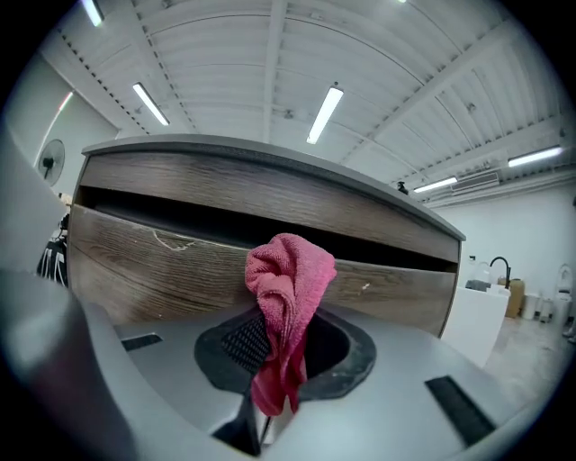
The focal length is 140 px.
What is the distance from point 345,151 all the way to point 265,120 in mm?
1771

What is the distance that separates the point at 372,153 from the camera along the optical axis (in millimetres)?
2404

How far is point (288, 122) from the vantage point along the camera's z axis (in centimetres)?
212.7

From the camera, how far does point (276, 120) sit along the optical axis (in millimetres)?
2115

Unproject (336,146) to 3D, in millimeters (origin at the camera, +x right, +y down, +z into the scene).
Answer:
(995, -1806, 2525)

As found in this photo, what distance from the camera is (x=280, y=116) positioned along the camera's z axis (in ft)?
6.629

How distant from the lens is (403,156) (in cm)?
211.0

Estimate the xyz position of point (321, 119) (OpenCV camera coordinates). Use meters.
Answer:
(0.466, -1.604, 1.593)

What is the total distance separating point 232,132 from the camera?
2.560 m

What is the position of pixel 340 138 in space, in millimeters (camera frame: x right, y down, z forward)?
(1009, -1829, 2268)

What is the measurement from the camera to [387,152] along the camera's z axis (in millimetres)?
2215

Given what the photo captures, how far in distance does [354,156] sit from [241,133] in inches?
98.25

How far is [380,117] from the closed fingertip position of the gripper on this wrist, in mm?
2749

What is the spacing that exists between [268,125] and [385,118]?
1983mm

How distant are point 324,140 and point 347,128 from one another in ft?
1.901

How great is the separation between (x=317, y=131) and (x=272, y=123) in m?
0.992

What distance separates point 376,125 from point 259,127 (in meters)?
2.196

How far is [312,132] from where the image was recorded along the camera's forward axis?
1.916 meters

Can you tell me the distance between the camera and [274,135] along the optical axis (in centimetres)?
255.4
